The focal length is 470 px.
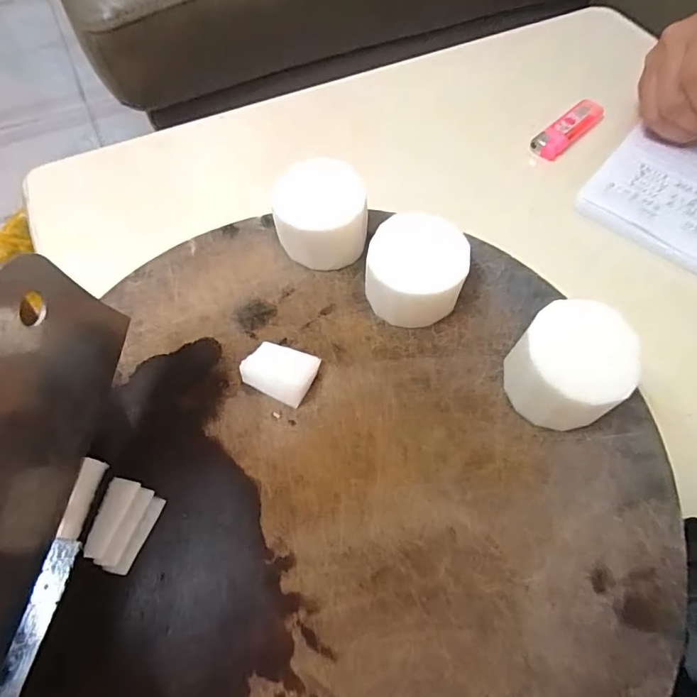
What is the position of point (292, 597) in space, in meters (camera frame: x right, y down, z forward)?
(-0.023, 0.102, 0.192)

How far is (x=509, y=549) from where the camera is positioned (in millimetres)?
199

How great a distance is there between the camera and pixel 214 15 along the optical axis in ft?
2.118

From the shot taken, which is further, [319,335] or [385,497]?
[319,335]

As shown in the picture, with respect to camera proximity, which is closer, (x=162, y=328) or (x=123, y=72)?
(x=162, y=328)

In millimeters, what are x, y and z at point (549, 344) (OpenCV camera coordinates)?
(89, -2, 206)

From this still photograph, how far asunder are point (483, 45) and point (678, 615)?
0.491m

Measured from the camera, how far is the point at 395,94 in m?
0.463

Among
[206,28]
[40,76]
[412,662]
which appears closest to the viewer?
[412,662]

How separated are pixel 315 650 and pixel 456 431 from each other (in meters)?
0.110

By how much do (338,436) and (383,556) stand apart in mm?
56

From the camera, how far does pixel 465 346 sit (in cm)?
24.7

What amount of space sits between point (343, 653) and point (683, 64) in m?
0.411

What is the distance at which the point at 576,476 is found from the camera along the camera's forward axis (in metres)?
0.214

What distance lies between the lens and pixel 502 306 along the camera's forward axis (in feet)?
0.845

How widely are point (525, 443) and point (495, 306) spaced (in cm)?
7.7

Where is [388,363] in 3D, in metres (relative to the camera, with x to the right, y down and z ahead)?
(0.021, 0.008, 0.242)

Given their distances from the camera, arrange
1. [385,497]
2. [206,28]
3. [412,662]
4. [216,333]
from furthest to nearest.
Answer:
[206,28] → [216,333] → [385,497] → [412,662]

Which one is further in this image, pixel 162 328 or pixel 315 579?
pixel 162 328

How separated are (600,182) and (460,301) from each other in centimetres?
18.3

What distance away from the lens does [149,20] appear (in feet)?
2.089

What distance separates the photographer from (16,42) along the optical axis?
1355 millimetres

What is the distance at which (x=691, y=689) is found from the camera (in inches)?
7.78
